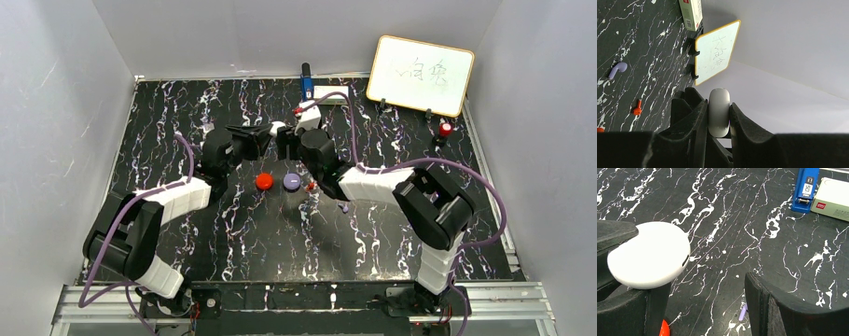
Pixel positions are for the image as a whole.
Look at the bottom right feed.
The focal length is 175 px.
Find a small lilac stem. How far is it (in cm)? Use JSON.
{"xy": [742, 312], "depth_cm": 24.6}
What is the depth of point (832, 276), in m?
0.260
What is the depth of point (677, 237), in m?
0.106
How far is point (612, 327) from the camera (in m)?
0.062
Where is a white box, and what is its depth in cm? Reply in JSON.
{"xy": [840, 201], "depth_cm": 27.7}
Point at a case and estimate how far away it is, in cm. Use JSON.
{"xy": [649, 255], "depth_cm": 9.9}
